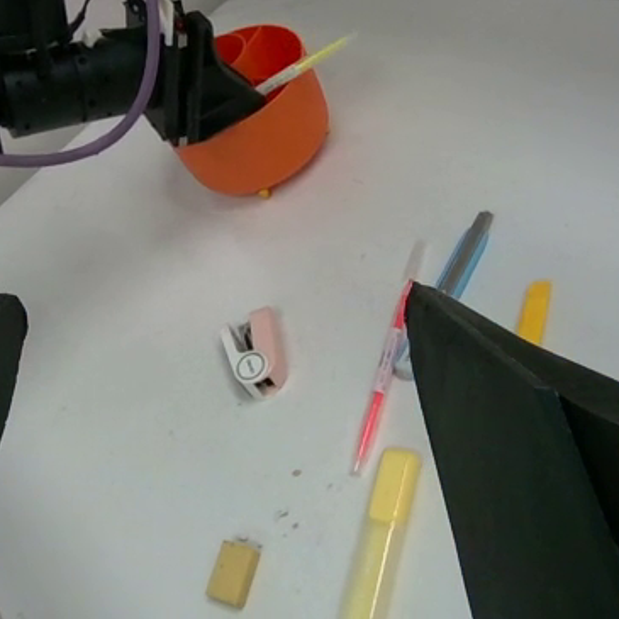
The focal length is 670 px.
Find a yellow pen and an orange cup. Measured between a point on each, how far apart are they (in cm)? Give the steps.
Yellow pen: pixel (379, 552), depth ≈ 37.3 cm
Orange cup: pixel (258, 153), depth ≈ 57.0 cm
Offset across the image ≈ 25.0 cm
Depth offset = 57.0 - 37.3 = 19.7 cm
Straight-line distance = √(offset across the image² + depth offset²) = √(25.0² + 19.7²) = 31.8 cm
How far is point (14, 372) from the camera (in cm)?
14.4
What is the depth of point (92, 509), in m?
0.479
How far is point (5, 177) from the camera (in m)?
0.832
